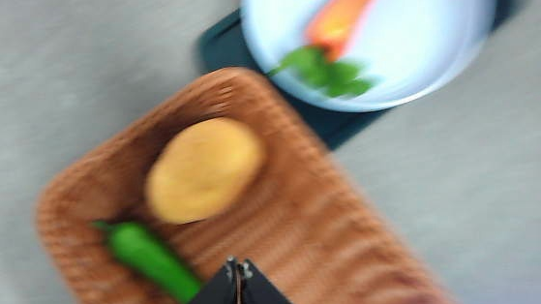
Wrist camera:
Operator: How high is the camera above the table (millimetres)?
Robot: 363
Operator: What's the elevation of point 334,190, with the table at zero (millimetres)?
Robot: 58
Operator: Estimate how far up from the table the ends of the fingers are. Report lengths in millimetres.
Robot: 229
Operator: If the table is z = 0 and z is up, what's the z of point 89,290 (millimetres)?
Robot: 65
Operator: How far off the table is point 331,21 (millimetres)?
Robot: 29
